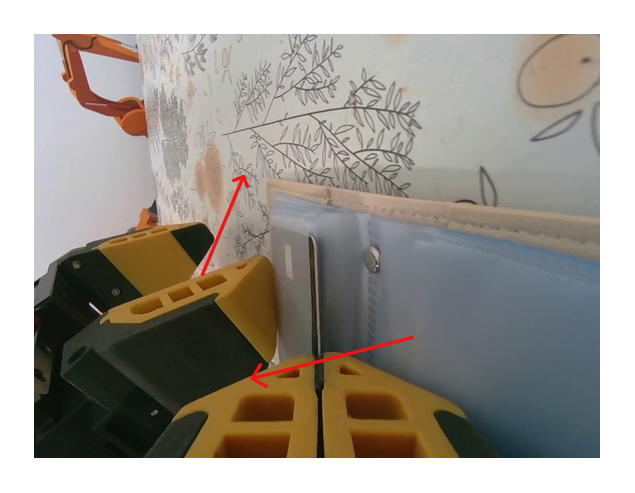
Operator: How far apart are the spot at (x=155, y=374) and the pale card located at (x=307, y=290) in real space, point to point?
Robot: ~54mm
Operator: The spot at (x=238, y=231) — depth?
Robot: ~208mm
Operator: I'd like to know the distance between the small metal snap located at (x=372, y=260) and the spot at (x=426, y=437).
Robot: ~48mm
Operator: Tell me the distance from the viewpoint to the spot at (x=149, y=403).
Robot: ~114mm
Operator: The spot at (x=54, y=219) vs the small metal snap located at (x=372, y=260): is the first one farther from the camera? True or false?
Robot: true
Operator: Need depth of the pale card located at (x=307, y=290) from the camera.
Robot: ~114mm
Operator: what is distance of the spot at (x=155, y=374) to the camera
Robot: ~108mm
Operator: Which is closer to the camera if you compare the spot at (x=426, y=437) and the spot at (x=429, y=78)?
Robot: the spot at (x=426, y=437)
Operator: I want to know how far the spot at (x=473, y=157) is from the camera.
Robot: ~69mm
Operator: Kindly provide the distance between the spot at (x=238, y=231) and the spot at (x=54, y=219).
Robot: ~520mm
